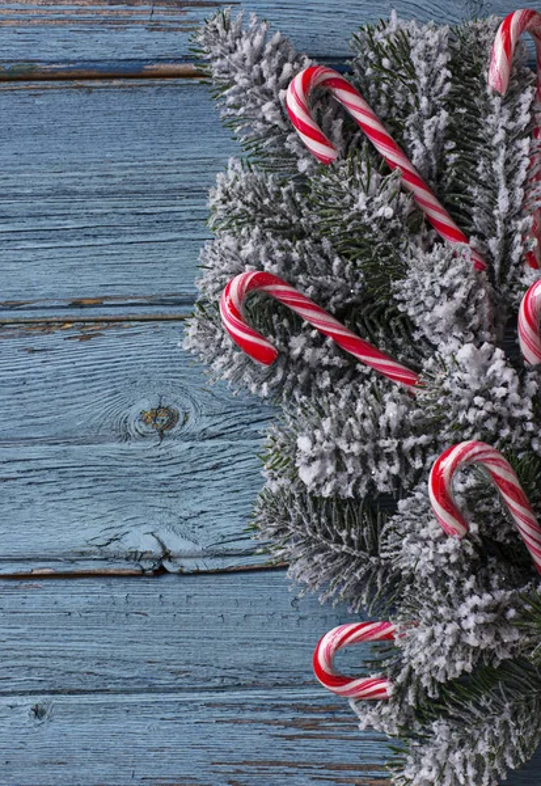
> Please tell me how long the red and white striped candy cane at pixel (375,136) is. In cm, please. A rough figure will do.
~13 cm
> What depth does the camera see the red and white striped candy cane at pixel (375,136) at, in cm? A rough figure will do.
~67 cm
